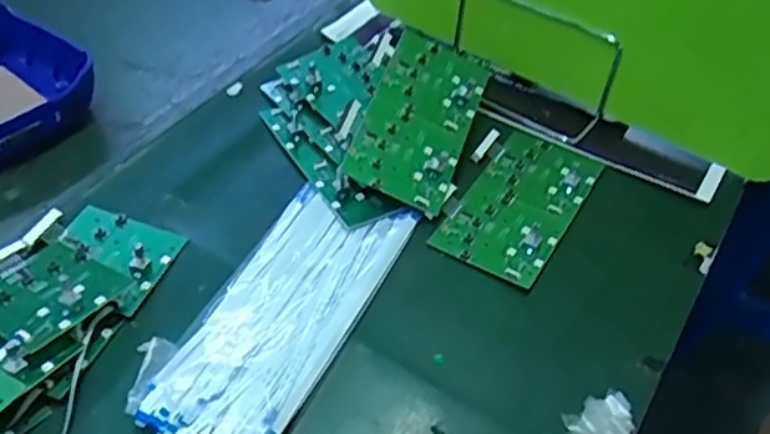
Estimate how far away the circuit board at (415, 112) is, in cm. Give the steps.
Edges: (451, 49), (386, 195)
True size ≈ 12.7 cm
Size in pixels = √((451 - 386)² + (195 - 49)²) = 160 px
Focal length ≈ 730 px
Depth = focal length × true size / size in pixels = 730 × 12.7 / 160 = 57.9 cm
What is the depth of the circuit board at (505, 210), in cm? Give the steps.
Edges: (552, 143), (476, 268)
True size ≈ 11.1 cm
Size in pixels = √((552 - 476)² + (268 - 143)²) = 146 px
Depth = focal length × true size / size in pixels = 730 × 11.1 / 146 = 55.5 cm
